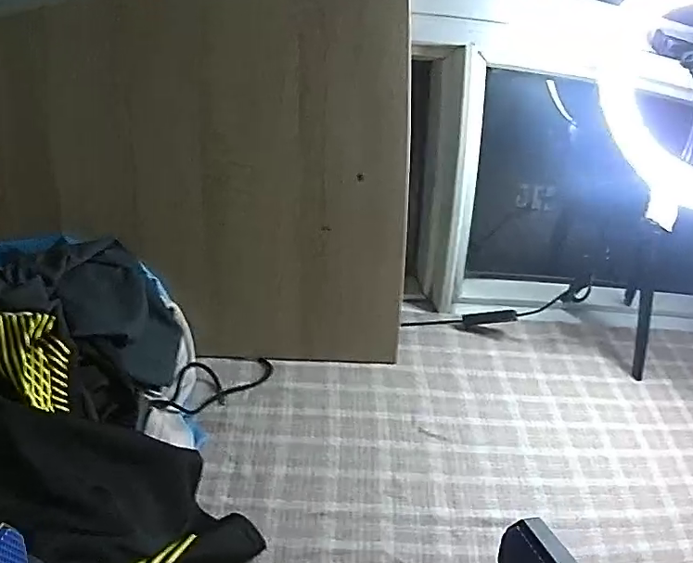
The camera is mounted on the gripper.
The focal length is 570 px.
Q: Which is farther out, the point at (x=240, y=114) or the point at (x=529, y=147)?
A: point at (x=529, y=147)
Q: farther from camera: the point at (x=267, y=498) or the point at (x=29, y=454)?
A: point at (x=267, y=498)
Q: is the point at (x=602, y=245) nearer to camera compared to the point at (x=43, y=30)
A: No
